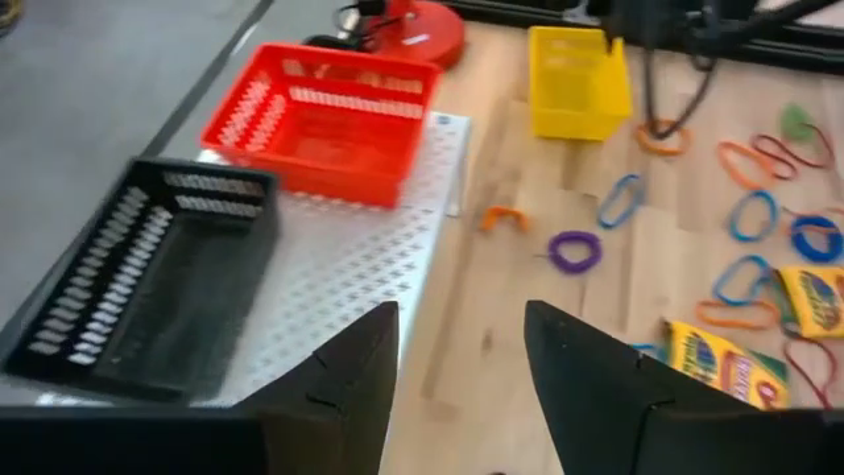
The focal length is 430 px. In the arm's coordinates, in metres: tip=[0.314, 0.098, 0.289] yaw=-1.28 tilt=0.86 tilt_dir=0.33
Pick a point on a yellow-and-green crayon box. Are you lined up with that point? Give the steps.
Yellow-and-green crayon box: pixel (740, 371)
Spot straight below the gripper: (455, 433)
Offset right in the picture ≈ 0.255 m
Offset up in the picture ≈ 0.048 m
Picture right, in the arm's axes = (cos(yaw), sin(yaw)) = (cos(-1.28), sin(-1.28)) = (0.287, -0.958)
Picture up, in the arm's axes = (-sin(yaw), cos(yaw)) = (0.958, 0.287)
Move = offset right × picture right + offset up × picture up = 0.255 × (0.287, -0.958) + 0.048 × (0.958, 0.287) = (0.119, -0.231) m
Target = tip + move = (0.314, 0.098) + (0.119, -0.231) = (0.433, -0.133) m
Distance to move = √(0.119² + (-0.231)²) = 0.260 m
Lined up (within 0.02 m)? 0.260 ≥ 0.02, so no
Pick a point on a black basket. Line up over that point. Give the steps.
Black basket: pixel (124, 330)
Spot straight below the gripper: (455, 433)
Offset right in the picture ≈ -0.225 m
Offset up in the picture ≈ 0.052 m
Picture right, in the arm's axes = (cos(yaw), sin(yaw)) = (cos(-1.28), sin(-1.28)) = (0.287, -0.958)
Picture up, in the arm's axes = (-sin(yaw), cos(yaw)) = (0.958, 0.287)
Move = offset right × picture right + offset up × picture up = -0.225 × (0.287, -0.958) + 0.052 × (0.958, 0.287) = (-0.015, 0.230) m
Target = tip + move = (0.314, 0.098) + (-0.015, 0.230) = (0.299, 0.328) m
Distance to move = √((-0.015)² + 0.230²) = 0.230 m
Lined up already (within 0.02 m)? 0.230 ≥ 0.02, so no
